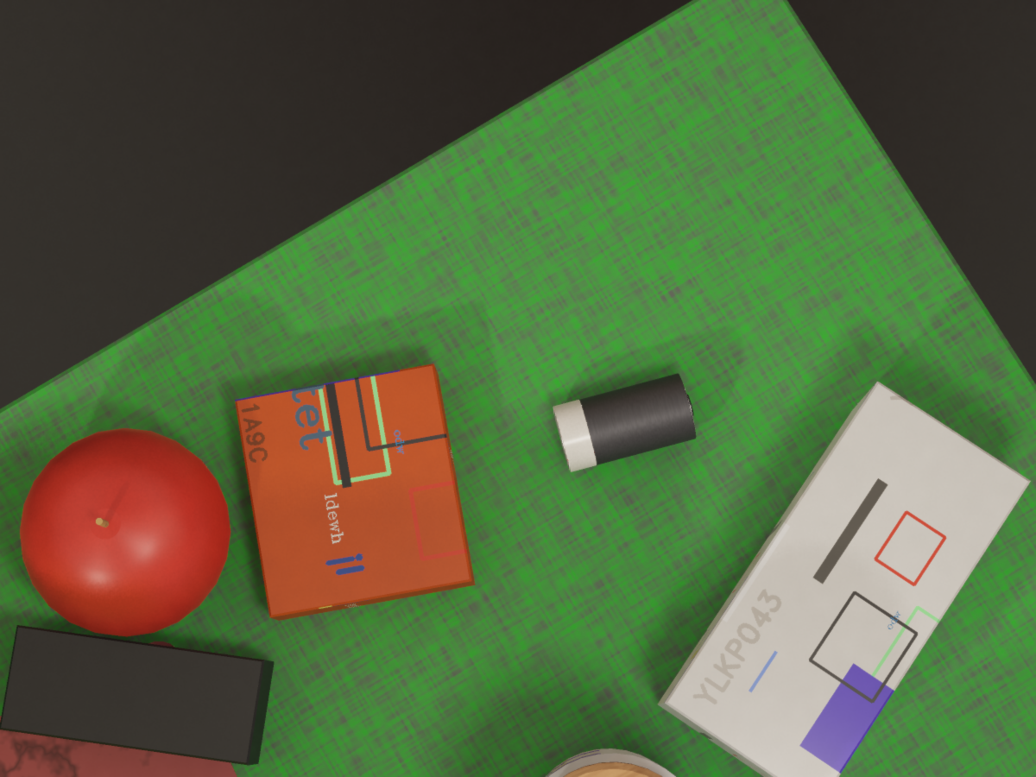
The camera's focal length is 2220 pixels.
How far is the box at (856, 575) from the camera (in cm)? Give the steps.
Physical size: about 13.7 cm
Edges: (736, 757), (953, 430)
Apparent size = sqrt((953 - 736)^2 + (757 - 430)^2) = 392 px
Distance = focal length * physical size / apparent size = 2220 * 13.7 / 392 = 77.6 cm
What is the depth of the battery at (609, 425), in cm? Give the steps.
Physical size: about 5.1 cm
Edges: (560, 439), (691, 404)
Apparent size = sqrt((691 - 560)^2 + (439 - 404)^2) = 136 px
Distance = focal length * physical size / apparent size = 2220 * 5.1 / 136 = 83.2 cm
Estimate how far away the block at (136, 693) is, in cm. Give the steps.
Physical size: about 3.9 cm
Edges: (129, 748), (144, 643)
Apparent size = sqrt((144 - 129)^2 + (748 - 643)^2) = 106 px
Distance = focal length * physical size / apparent size = 2220 * 3.9 / 106 = 81.7 cm
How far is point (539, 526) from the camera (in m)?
0.857
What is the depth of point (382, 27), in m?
1.759
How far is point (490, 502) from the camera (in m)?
0.859
